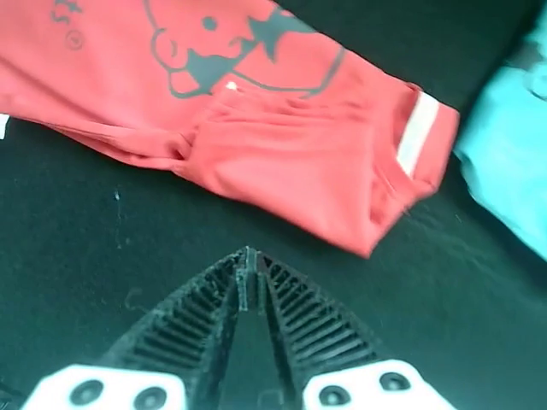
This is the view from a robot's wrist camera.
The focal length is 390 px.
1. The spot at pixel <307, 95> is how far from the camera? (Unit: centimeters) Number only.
26.2
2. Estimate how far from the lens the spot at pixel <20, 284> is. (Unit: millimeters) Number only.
274
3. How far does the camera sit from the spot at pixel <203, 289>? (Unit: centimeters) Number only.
10.6
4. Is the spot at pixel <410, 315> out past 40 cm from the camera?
no
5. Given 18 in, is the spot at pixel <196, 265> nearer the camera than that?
yes
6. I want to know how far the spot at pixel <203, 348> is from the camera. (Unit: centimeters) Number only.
8.8
